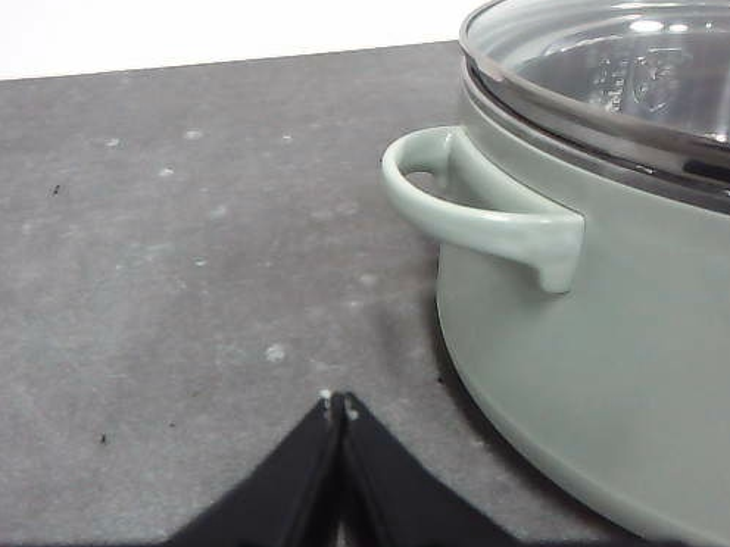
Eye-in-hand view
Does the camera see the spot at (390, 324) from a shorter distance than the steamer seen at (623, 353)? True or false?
false
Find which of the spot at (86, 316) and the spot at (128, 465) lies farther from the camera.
the spot at (86, 316)
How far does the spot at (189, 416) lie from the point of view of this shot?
about 28.6 centimetres
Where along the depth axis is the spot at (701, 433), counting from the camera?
about 18.4 centimetres
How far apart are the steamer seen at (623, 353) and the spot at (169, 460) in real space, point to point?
about 17.7 centimetres
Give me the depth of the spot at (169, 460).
about 26.5 centimetres
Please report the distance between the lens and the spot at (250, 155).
about 51.5 centimetres
